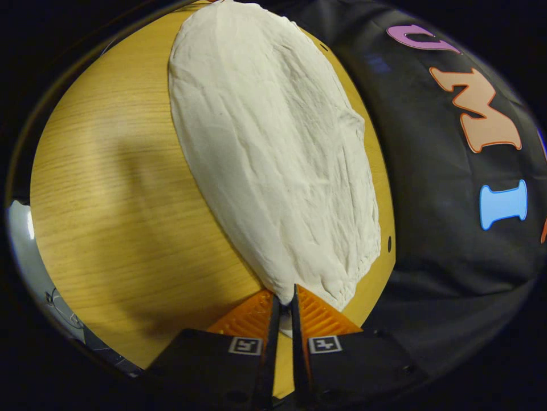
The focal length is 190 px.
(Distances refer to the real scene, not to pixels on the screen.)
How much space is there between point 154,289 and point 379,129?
2.454 feet

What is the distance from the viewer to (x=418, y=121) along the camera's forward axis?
1.335 feet

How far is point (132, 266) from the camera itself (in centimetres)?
7.3

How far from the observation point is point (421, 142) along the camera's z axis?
16.93 inches

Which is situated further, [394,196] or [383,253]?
[394,196]

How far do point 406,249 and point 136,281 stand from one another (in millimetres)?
807

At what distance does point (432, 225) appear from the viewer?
0.472m

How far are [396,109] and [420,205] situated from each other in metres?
0.400

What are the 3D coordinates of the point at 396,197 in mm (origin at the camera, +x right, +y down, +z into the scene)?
(454, -38, 566)

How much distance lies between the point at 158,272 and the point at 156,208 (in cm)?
4.2

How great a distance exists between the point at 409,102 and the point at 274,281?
71.9 centimetres

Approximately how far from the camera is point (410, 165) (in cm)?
49.0

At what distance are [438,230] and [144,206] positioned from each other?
30.34 inches

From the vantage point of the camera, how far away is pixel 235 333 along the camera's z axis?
0.077 meters

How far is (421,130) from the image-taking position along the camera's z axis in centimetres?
41.0

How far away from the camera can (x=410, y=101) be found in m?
0.394

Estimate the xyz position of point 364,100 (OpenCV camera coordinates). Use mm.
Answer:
(344, -465, 528)

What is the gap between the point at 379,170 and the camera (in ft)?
1.522

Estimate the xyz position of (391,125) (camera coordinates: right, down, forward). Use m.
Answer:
(0.416, -0.331, 0.495)
